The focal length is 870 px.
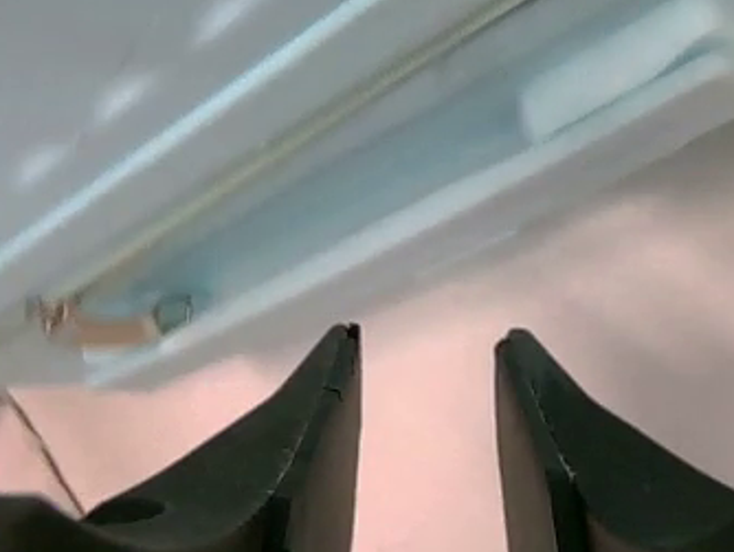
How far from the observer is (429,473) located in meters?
0.30

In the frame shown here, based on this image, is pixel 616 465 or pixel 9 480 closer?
pixel 616 465

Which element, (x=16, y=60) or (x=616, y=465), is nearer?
(x=616, y=465)

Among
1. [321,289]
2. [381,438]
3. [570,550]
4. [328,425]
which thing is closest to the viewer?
[570,550]

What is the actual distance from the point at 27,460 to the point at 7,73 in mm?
345

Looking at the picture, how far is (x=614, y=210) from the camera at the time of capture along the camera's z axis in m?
0.26

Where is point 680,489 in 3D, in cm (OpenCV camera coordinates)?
(2.9, 2.0, 7.8)

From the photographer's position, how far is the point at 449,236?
0.754 feet

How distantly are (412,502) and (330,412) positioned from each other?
20.5 cm

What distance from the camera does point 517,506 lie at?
0.11 m

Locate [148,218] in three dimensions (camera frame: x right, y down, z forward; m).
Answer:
(-0.052, -0.014, 0.213)

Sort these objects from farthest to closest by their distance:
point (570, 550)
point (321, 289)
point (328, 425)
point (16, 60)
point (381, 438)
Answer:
1. point (381, 438)
2. point (321, 289)
3. point (16, 60)
4. point (328, 425)
5. point (570, 550)

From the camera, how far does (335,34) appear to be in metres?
0.16

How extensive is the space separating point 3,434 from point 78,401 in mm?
69

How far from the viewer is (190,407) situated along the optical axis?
38.3cm

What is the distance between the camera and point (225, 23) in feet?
0.51

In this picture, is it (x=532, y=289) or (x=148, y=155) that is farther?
(x=532, y=289)

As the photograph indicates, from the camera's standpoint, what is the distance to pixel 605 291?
259 mm

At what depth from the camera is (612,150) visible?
0.630 feet

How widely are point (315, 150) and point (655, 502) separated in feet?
0.44

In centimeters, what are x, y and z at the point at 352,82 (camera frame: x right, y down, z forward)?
(-0.3, -3.9, 17.1)

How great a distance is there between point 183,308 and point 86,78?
0.12 metres

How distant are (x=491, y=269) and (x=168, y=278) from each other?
103 millimetres
